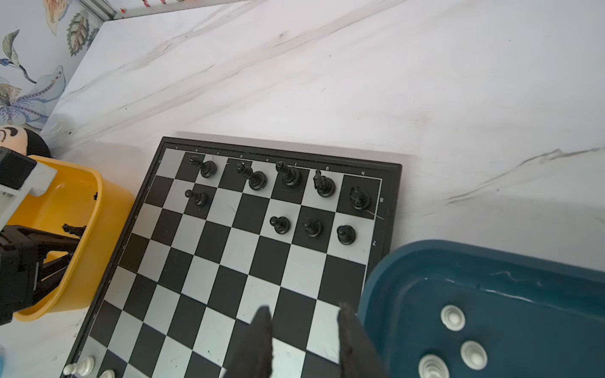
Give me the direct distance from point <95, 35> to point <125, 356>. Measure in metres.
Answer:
Around 0.644 metres, point to point.
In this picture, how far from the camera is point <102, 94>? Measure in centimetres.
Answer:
It's 52.7 centimetres away.
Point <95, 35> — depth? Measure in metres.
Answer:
I'd say 0.617 metres.
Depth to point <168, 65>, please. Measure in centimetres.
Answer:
47.6 centimetres from the camera.
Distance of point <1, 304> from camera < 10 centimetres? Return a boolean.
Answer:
false
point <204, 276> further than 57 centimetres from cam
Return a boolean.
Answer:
false
